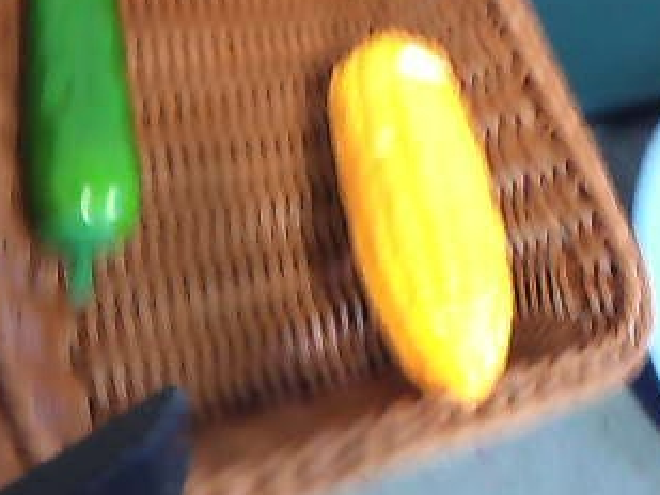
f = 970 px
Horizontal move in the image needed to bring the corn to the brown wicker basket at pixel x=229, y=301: left.
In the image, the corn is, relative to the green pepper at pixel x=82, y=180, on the right.
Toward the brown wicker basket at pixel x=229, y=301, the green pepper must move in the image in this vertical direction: down.
